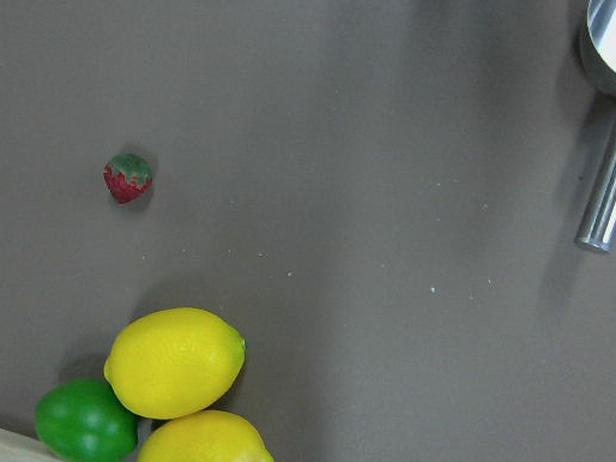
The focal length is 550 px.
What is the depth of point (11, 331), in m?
0.411
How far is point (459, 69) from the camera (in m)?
0.377
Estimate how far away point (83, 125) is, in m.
0.411
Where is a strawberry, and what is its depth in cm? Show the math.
Pixel: (126, 172)
Edges: (117, 154), (138, 196)
Size in the image = √((138 − 117)² + (196 − 154)²) = 47 px
True size ≈ 3.2 cm
Distance from the camera = focal length × true size / size in the image = 550 × 3.2 / 47 = 37.4 cm
